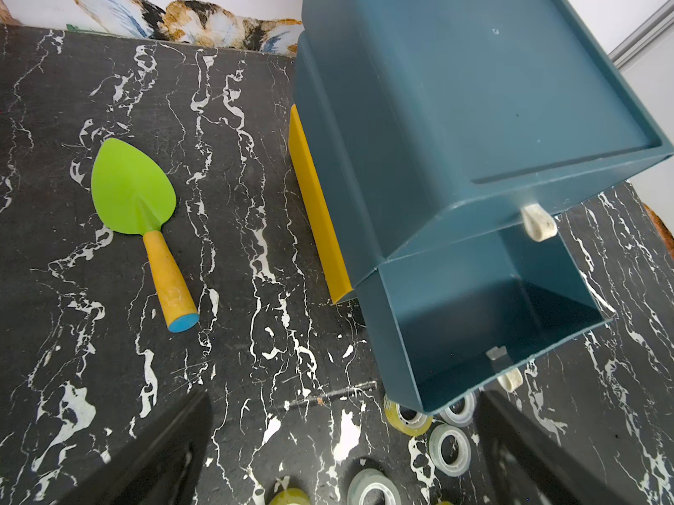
(1) alignment move for the green trowel in cm?
Solution: left by 22.3 and up by 0.4
(2) In gripper-forward terms, how far away is the green trowel from the tips in cm? Number only.
Solution: 23.0
(3) I want to know how far the yellow slab is from the camera. [cm] Number only.
Solution: 28.5
(4) For this frame, decide whether the end effector is aligned with the yellow slab to within 5 cm. (Y/N)
Solution: Y
